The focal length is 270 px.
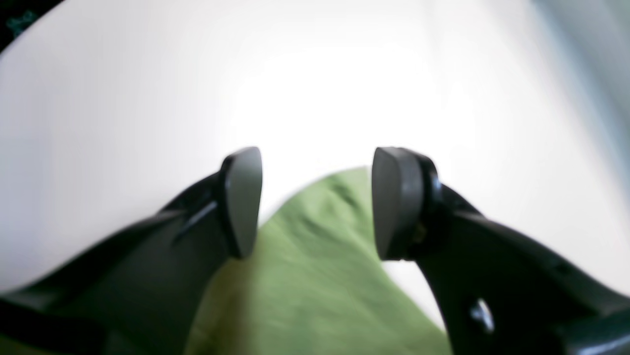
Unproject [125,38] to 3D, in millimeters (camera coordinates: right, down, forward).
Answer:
(-157, -115, 213)

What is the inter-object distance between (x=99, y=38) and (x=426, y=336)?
1.281 feet

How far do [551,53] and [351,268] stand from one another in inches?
18.58

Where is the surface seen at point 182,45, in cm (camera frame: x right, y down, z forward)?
(-11.8, -11.6, 22.9)

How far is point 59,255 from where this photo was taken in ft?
0.599

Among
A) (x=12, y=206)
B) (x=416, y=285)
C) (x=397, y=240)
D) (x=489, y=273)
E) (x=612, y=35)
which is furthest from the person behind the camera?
(x=612, y=35)

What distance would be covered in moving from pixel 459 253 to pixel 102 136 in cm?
24.5

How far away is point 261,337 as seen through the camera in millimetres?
218

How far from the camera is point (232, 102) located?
237mm

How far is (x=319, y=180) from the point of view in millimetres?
255

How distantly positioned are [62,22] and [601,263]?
669mm

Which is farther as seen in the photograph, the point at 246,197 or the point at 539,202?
the point at 539,202

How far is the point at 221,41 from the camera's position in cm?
24.1

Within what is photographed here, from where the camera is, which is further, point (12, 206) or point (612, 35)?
point (612, 35)

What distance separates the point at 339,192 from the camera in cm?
26.1

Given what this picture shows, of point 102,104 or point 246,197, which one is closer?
point 246,197

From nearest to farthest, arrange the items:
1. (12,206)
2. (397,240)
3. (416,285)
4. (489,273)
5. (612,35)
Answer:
(489,273) → (397,240) → (12,206) → (416,285) → (612,35)

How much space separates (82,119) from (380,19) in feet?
1.001

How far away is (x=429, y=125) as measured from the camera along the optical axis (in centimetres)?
31.1

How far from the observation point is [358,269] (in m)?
0.254

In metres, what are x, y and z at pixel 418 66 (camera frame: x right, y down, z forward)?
(0.117, -0.136, 0.319)

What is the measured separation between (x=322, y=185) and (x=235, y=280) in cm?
11.1

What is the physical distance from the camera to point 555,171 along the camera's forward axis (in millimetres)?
375
